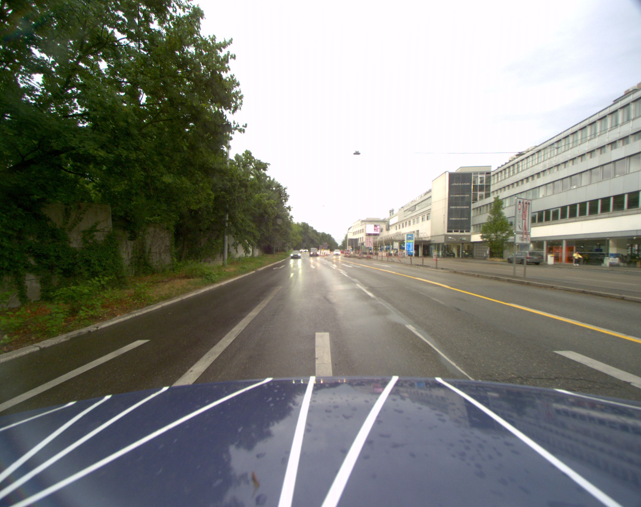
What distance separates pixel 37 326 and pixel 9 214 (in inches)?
144

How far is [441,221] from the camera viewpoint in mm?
57230

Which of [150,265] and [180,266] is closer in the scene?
[150,265]

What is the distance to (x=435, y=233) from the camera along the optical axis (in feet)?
198

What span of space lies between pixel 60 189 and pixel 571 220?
4397cm

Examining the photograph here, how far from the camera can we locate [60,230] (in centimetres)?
767

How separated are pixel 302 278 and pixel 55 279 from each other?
32.6 feet

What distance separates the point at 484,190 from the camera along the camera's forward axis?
177 ft

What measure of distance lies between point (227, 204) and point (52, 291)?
11.7 meters

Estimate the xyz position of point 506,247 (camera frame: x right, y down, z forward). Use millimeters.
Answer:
(28433, -885, 38441)

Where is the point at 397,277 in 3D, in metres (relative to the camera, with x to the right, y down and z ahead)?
(4.28, 1.35, 13.87)

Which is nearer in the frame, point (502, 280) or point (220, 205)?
point (502, 280)

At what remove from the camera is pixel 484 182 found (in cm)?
5772

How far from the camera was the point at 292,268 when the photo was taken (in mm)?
21828

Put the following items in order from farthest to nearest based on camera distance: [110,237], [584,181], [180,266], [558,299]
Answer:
[584,181]
[180,266]
[110,237]
[558,299]

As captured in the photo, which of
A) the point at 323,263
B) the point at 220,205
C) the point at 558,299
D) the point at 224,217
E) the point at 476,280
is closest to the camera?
the point at 558,299

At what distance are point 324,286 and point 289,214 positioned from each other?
3341cm

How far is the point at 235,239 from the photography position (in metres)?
26.3

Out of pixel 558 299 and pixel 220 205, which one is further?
pixel 220 205

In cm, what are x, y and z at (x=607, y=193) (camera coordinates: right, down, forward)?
(2933, -611, 2602)

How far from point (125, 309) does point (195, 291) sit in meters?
2.94

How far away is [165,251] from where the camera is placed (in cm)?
1316

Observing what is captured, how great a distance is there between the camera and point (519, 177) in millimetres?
45499
